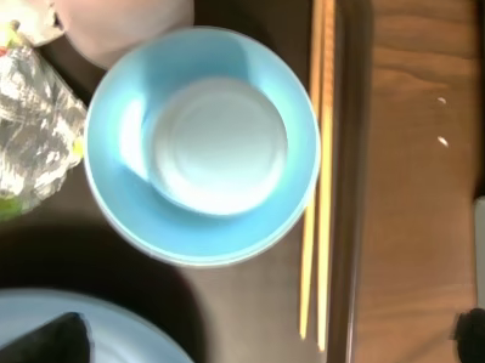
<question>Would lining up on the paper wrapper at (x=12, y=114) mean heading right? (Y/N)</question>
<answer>N</answer>
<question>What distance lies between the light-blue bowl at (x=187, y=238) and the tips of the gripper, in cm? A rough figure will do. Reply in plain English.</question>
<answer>From the end effector fingertips to the light-blue bowl at (x=187, y=238) it is 13 centimetres.</answer>
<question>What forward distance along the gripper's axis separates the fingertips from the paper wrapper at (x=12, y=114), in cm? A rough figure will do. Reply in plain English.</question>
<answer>In the pointing direction, the distance still to close between the jaws and the paper wrapper at (x=12, y=114) is 13 centimetres.</answer>
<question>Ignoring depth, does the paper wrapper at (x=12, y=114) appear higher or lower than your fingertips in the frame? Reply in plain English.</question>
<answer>The paper wrapper at (x=12, y=114) is higher in the frame.</answer>
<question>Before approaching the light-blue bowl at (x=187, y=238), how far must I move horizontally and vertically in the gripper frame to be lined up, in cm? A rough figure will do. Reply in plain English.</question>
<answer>To center the light-blue bowl at (x=187, y=238) on the tool axis, the gripper moves 4 centimetres to the left and 5 centimetres down.</answer>
